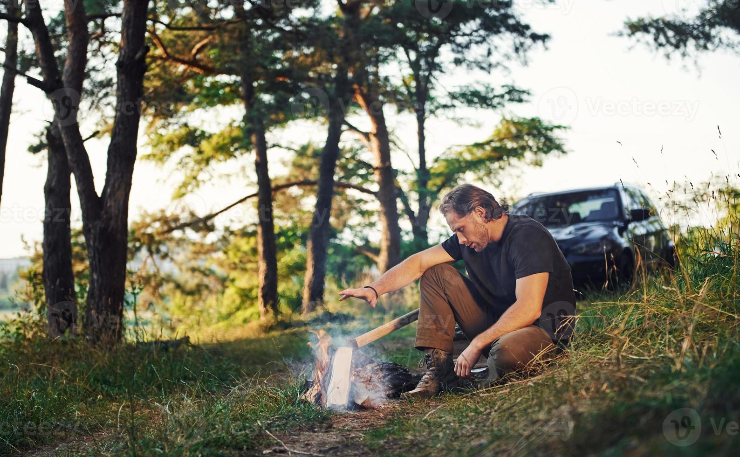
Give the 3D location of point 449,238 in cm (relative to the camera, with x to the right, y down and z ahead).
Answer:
(60, 7, 487)

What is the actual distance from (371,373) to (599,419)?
2.68 meters

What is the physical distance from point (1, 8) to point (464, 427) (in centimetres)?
1145

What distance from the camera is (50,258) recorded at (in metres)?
10.5

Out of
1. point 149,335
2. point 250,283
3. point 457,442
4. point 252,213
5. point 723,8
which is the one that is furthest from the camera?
point 250,283

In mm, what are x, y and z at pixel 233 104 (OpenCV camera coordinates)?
(-3929, -3554, 18516)

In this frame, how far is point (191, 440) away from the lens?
3.26m

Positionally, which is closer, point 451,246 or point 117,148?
point 451,246

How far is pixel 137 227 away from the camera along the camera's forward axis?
19.1 m

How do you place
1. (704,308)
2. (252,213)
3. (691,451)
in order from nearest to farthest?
1. (691,451)
2. (704,308)
3. (252,213)

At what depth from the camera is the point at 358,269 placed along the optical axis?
24.0 m

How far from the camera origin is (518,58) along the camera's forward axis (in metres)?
15.8

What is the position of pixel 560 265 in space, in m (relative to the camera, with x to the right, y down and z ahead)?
(1.30, 0.25, 4.39)

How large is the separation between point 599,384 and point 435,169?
1983 cm

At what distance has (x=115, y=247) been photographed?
8336 millimetres

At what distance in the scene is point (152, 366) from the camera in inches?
233

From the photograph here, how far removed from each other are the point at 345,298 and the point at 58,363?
3.49 m

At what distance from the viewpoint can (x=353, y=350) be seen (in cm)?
459

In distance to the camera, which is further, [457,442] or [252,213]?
[252,213]

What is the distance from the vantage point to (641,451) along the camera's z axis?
1.89m

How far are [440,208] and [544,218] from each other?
5283 mm

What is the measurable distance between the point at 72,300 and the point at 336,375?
6194 mm
